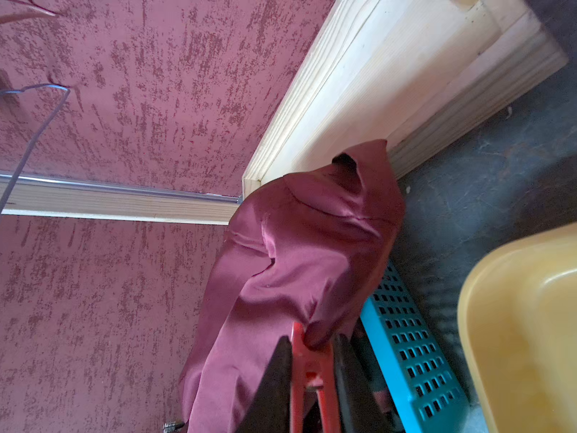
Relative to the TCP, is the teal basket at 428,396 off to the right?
yes
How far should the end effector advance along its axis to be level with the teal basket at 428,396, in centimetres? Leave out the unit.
3.5
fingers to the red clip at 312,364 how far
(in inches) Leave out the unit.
0.5
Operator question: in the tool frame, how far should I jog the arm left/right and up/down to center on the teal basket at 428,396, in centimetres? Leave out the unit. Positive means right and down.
8.0, 9.2
